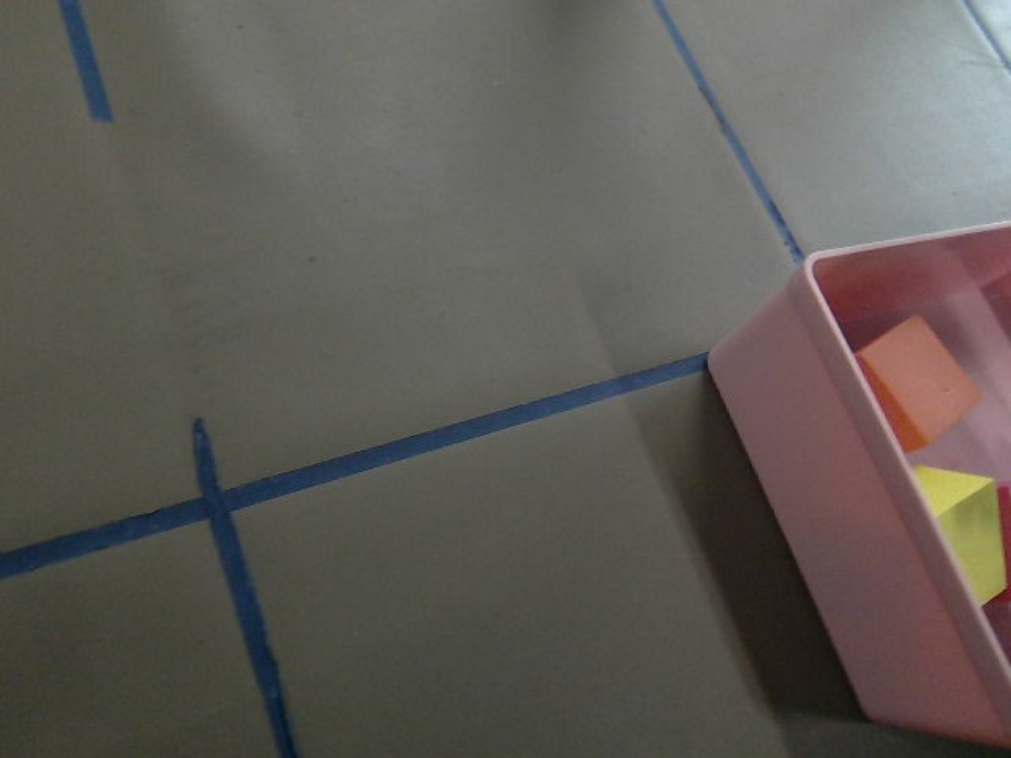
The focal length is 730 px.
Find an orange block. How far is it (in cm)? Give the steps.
Position in the image: (921, 387)
Opposite edges: (885, 335), (947, 428)
Size in pixels = √((947 - 885)² + (428 - 335)²) = 112 px
True size ≈ 6.0 cm
Depth = focal length × true size / size in pixels = 730 × 6.0 / 112 = 39.1 cm
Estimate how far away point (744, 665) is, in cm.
37.1
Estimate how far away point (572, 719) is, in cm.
33.4
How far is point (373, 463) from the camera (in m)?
0.348
